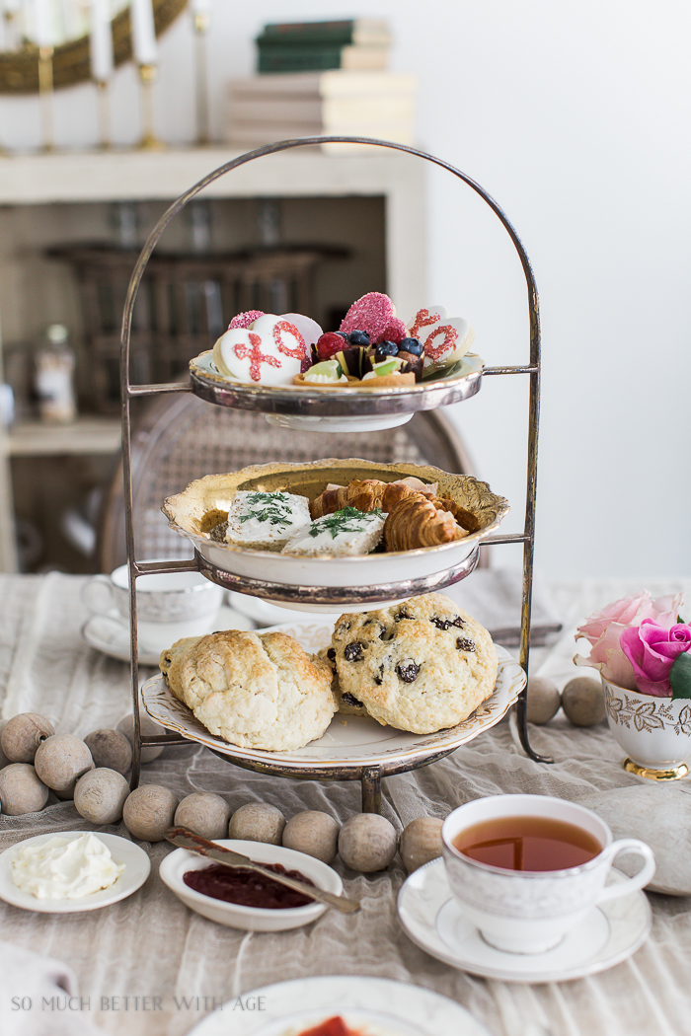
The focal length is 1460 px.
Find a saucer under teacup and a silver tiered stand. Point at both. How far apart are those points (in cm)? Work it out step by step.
Saucer under teacup: at (489, 961), depth ≈ 82.9 cm
Silver tiered stand: at (317, 407), depth ≈ 91.2 cm
Gap across the image ≈ 33.8 cm
Depth gap = 91.2 − 82.9 = 8.3 cm
Straight-line distance = √(gap across the image² + depth gap²) = √(33.8² + 8.3²) = 34.8 cm
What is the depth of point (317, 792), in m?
1.04
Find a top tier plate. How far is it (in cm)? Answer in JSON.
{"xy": [337, 400], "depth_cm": 90.5}
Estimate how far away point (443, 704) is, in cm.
97.6
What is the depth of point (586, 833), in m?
0.86
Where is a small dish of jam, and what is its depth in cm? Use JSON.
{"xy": [250, 886], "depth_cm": 89.9}
